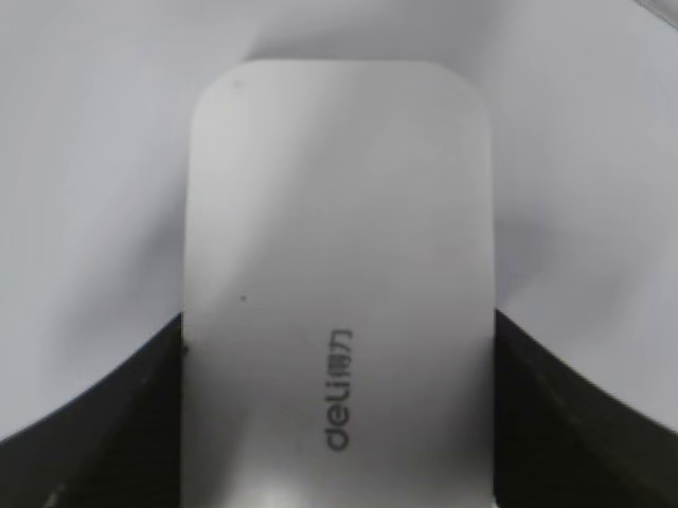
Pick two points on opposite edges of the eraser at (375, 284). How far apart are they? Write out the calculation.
True size ≈ 6.1 cm
Endpoints: (185, 283), (494, 285)
Size in pixels = √((494 - 185)² + (285 - 283)²) = 309 px
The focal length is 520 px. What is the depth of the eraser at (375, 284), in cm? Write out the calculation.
Distance = focal length · true size / size in pixels = 520 · 6.1 / 309 = 10.3 cm
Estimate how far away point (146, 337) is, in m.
0.14
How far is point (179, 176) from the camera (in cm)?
13.9
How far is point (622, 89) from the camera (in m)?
0.15
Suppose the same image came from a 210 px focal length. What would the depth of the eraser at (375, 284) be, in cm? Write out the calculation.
Distance = focal length · true size / size in pixels = 210 · 6.1 / 309 = 4.1 cm
